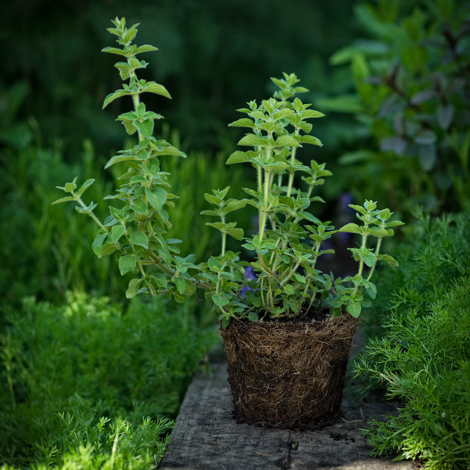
### What distance separates the fuzzy green leaf at (156, 89) from the camera? A rough figure will do. Say it as you would aloud.
five hundred fifty-four millimetres

### Hey, which is nearer the camera, pixel (116, 366) or the hairy coir pot?
the hairy coir pot

### I'd like the distance from the camera to pixel (360, 403). A rough figure will do. Say it as you would aloud.
six hundred seventy-three millimetres

### what is the distance from camera to pixel (156, 390) minus the distance to the potted oregano plant at (284, 252)
A rough figure will do. Say it as you would aloud.
one hundred eighty millimetres

### Find the depth of pixel (29, 334). A rough figure will do. Say it as you would aloud.
seven hundred sixty-two millimetres

